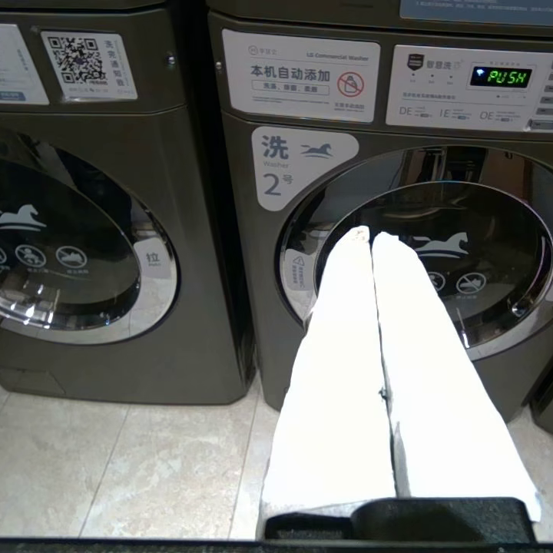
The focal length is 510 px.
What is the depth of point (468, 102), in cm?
62.7
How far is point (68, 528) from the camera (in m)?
1.108
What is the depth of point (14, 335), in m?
1.106
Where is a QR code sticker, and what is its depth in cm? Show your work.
Position in the image: (76, 52)
Edge pixels: (76, 82), (78, 36)
Size in pixels = sqrt((78 - 76)^2 + (82 - 36)^2) = 46 px
True size: about 5.6 cm
Depth = focal length * true size / size in pixels = 510 * 5.6 / 46 = 62.1 cm
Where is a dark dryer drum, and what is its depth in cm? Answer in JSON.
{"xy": [21, 162], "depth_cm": 76.4}
